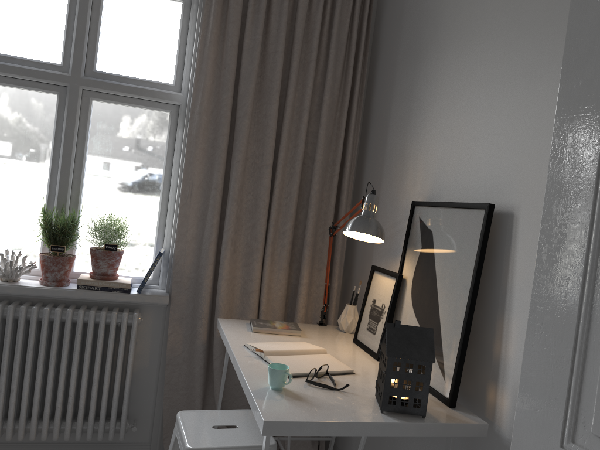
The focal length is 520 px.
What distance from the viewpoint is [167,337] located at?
2490 millimetres

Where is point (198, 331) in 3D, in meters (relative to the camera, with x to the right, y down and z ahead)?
(-0.48, 0.51, 2.46)

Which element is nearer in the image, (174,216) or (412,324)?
(412,324)

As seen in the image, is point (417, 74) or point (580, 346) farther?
point (417, 74)

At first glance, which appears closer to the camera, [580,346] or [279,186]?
[580,346]

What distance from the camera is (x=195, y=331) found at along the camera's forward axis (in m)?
2.46

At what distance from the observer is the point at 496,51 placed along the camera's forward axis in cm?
167

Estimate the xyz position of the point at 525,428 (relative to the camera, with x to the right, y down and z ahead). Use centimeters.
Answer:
(50, 45, 115)

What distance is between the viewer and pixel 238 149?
2438 millimetres

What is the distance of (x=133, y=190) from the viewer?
2.60 metres

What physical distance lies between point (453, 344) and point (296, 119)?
55.8 inches

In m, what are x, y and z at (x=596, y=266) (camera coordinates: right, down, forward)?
(0.59, 0.09, 1.04)

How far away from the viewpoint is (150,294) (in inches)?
96.7

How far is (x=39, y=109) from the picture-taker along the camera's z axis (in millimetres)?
2466

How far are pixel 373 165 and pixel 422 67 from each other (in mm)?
552

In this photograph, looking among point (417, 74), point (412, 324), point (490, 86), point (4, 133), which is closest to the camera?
point (490, 86)

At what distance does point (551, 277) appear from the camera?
1125mm

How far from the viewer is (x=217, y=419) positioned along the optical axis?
185 centimetres

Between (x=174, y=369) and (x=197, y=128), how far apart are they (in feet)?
3.80

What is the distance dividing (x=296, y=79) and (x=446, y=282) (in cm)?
133

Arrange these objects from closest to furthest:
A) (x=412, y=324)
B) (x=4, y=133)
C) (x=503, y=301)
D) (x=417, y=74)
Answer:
(x=503, y=301) < (x=412, y=324) < (x=417, y=74) < (x=4, y=133)

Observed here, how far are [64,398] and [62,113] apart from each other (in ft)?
4.38

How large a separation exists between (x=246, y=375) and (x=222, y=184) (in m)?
1.10
